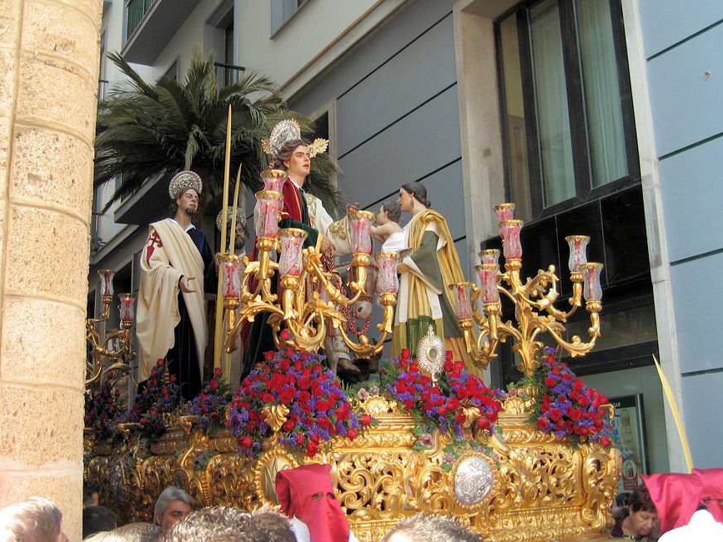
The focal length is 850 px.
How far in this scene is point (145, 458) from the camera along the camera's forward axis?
6.12m

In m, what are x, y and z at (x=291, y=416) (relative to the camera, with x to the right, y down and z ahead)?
(-0.39, 0.81, 4.75)

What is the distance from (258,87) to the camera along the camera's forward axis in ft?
38.5

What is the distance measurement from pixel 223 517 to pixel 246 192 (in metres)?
12.3

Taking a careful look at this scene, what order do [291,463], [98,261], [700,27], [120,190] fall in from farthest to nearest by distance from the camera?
[98,261] > [120,190] > [700,27] > [291,463]

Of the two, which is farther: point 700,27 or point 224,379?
point 700,27

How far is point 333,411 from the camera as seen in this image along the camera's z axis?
15.7 ft

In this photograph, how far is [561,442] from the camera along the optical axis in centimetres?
565

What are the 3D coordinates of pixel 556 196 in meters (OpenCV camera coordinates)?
(2.02, -0.78, 8.85)

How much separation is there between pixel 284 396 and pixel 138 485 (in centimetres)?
194

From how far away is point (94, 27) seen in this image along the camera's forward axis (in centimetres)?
400

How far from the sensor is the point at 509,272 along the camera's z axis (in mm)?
5812

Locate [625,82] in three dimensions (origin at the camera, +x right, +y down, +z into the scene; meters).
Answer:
(2.52, -1.79, 8.12)

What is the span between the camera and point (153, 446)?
20.2 feet

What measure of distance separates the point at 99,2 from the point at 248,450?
2.50 metres

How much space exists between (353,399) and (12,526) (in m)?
2.87

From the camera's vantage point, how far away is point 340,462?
15.9ft

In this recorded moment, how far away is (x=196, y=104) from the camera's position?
37.0 ft

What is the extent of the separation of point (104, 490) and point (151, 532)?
186 inches

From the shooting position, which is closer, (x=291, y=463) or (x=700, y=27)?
(x=291, y=463)

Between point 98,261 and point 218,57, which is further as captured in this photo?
point 98,261

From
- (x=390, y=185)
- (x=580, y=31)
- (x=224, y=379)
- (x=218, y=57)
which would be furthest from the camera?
(x=218, y=57)

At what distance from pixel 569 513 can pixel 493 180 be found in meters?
4.53
